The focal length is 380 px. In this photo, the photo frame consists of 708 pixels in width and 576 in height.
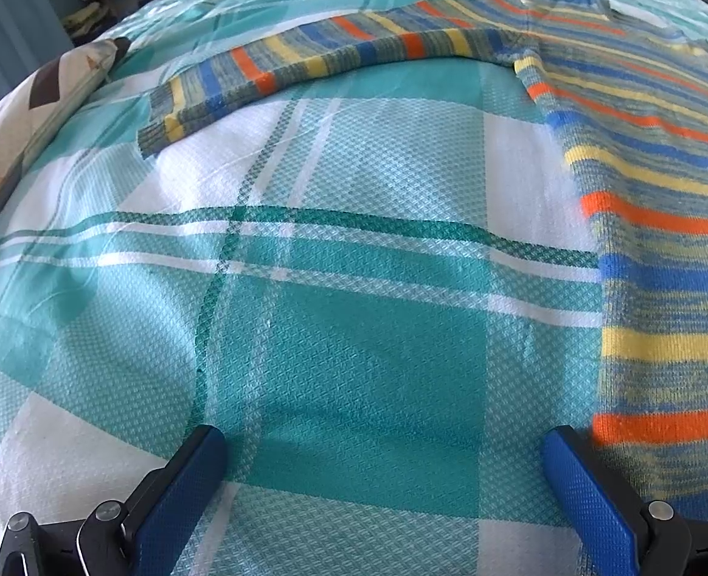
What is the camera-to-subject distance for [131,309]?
0.12 meters

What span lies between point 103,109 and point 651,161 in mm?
403

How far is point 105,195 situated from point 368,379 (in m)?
0.18

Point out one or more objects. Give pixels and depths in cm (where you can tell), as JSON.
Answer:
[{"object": "patterned pillow", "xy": [24, 126]}, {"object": "teal plaid bedspread", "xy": [327, 309], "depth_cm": 10.5}]

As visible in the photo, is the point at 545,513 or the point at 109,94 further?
the point at 109,94

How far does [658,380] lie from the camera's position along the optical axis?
0.249 ft

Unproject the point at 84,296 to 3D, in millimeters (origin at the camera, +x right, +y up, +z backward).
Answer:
(-115, 0, -130)

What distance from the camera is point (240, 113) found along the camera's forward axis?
0.18 metres

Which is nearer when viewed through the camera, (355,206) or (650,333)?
(650,333)

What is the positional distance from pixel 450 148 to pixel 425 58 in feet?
0.30

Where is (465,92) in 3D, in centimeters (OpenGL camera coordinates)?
(5.1, 9.6, -16.0)

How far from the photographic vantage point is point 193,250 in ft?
0.42

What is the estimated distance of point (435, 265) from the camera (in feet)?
0.35

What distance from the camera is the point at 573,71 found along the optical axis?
6.54 inches

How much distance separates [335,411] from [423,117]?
12.6cm

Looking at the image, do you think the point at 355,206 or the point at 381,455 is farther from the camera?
the point at 355,206

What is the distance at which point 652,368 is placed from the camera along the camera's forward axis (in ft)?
0.26

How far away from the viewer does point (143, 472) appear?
3.13 inches
